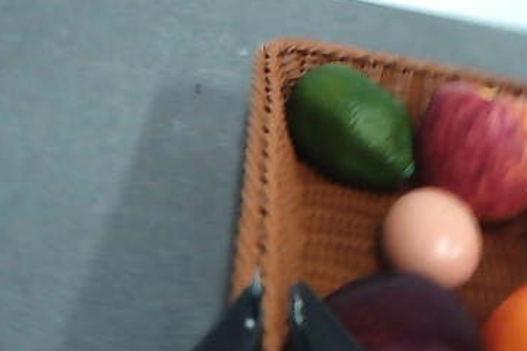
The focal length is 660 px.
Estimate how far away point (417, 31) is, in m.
0.675
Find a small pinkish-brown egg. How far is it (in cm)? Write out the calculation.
Position in the image: (434, 236)
Edges: (385, 218), (480, 251)
Size in pixels = sqrt((480 - 385)^2 + (251 - 218)^2) = 101 px
Real size: about 4.5 cm
Distance = focal length * real size / size in pixels = 660 * 4.5 / 101 = 29.4 cm
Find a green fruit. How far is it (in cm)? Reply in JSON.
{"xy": [351, 125], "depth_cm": 35.5}
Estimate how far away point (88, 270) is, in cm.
30.0
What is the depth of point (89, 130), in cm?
39.9
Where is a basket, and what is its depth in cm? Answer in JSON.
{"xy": [262, 147], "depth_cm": 29.4}
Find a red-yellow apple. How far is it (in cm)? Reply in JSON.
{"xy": [486, 147], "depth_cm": 33.8}
